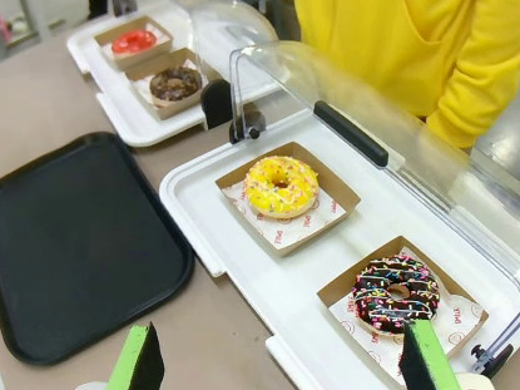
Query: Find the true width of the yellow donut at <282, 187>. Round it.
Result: Just about 4 inches.
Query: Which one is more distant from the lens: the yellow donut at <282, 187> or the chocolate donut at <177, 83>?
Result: The chocolate donut is farther.
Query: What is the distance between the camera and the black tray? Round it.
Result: 22 inches or so.
